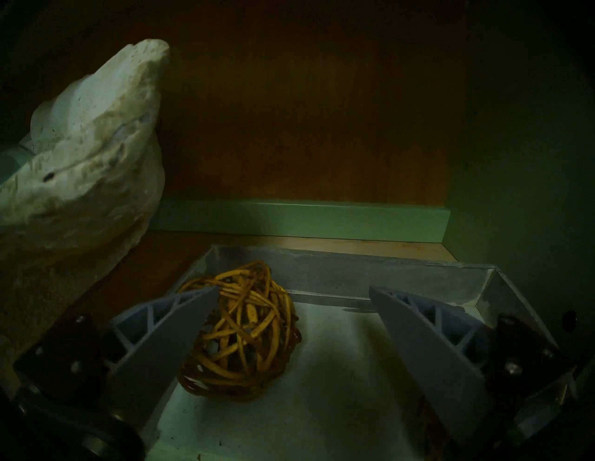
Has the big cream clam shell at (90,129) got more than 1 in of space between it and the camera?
yes
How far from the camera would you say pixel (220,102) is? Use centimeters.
About 27.9 cm from the camera.
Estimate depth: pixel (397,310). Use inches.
That's 3.4 in.
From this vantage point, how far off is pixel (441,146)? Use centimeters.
Its depth is about 27.9 cm.
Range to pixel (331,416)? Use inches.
Maybe 4.9 in.
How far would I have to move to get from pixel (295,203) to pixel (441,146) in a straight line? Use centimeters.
Best guess: 21.4 cm.
